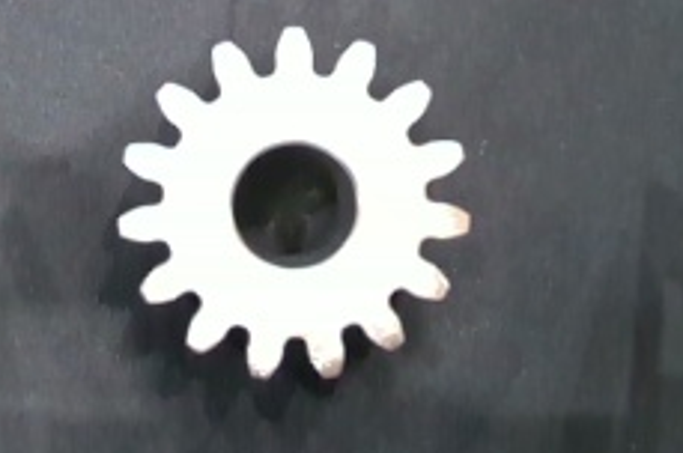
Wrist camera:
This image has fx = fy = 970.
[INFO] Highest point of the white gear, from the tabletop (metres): 0.03
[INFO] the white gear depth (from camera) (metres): 0.12
